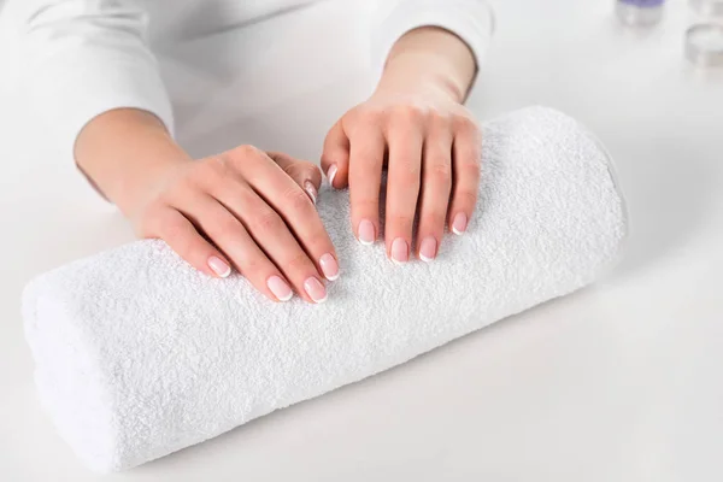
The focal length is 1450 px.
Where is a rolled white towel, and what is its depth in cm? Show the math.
Location: (375, 319)
Edge pixels: (42, 397), (621, 199)
Size in the image = sqrt((621 - 42)**2 + (397 - 199)**2) = 612 px
True size ~ 37.0 cm
Distance from the camera = focal length * true size / size in the image = 1450 * 37.0 / 612 = 87.7 cm
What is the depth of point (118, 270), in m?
0.876
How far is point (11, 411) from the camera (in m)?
0.920
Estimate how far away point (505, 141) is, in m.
0.963
